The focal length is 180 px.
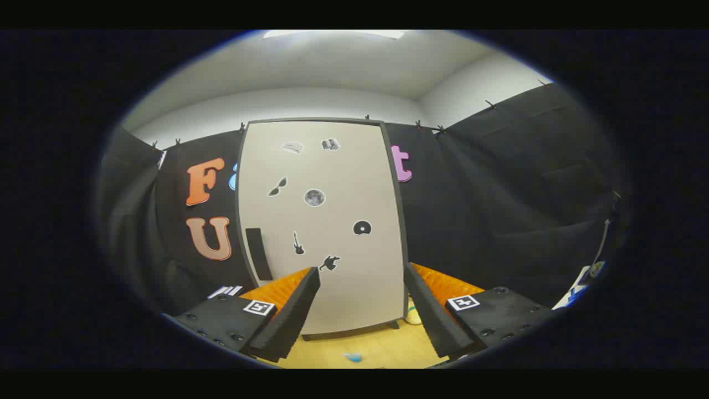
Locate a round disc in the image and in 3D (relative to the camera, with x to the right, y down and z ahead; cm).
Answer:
(362, 228), at (0.9, 5.9, 43.3)

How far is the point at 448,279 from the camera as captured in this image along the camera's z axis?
0.356 ft

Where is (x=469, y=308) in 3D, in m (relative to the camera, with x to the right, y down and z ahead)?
(0.055, 0.058, 0.064)

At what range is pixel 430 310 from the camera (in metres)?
0.08

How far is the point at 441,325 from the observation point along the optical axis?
6.1cm

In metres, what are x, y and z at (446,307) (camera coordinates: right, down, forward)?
(0.047, 0.062, 0.074)

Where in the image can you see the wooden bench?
(382, 349)

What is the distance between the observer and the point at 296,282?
0.382 feet

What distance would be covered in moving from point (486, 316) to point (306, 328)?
1.563 ft

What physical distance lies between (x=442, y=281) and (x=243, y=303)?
0.13 metres

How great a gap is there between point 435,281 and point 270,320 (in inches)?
4.24

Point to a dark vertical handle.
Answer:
(258, 254)

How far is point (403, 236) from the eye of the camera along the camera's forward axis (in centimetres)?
45.9

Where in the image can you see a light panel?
[385, 33]

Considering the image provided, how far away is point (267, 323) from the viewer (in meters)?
0.06

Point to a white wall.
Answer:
(277, 105)

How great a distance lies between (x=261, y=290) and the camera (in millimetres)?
96

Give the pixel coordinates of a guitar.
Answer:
(298, 244)

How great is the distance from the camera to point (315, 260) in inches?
15.37
